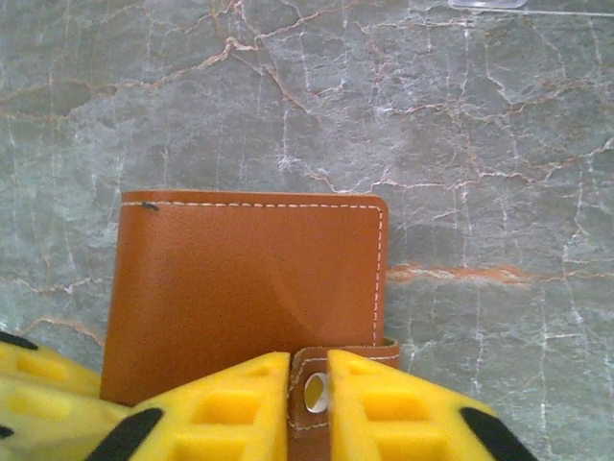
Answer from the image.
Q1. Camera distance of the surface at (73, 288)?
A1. 15.9 centimetres

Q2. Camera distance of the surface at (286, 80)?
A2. 14.0 centimetres

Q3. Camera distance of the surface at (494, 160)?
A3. 12.1 centimetres

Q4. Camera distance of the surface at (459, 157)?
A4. 12.4 centimetres

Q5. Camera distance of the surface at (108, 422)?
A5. 7.7 centimetres

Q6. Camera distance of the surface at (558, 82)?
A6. 11.7 centimetres

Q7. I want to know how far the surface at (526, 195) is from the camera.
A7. 11.8 centimetres

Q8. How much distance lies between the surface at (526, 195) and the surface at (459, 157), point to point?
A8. 2.4 centimetres

